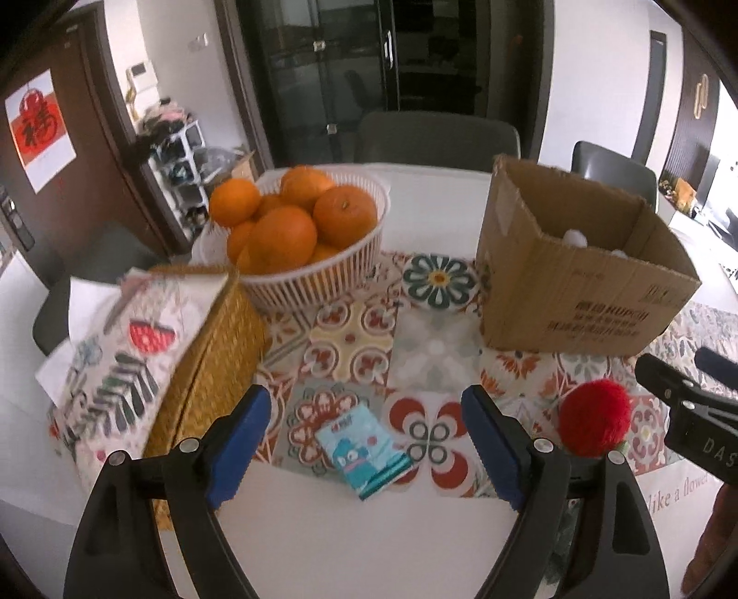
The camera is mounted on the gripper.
Which lies at a shorter distance from the camera: point 452,87 or point 469,366? Use a full sentence.
Looking at point 452,87 and point 469,366, what sits nearer the lens is point 469,366.
Which lies at a shorter distance from the camera: point 453,341 or point 139,214? Use a full sentence.
Looking at point 453,341 and point 139,214, what sits nearer the lens is point 453,341.
Which lies at a shorter distance from the camera: point 553,156 or point 305,130? Use a full sentence.
Looking at point 553,156 and point 305,130, what sits nearer the lens is point 553,156.
How far does point 216,98 lie from the point of view of this shot? Use a full sentence.
Seen from the camera, point 216,98 lies at a depth of 106.0 cm.
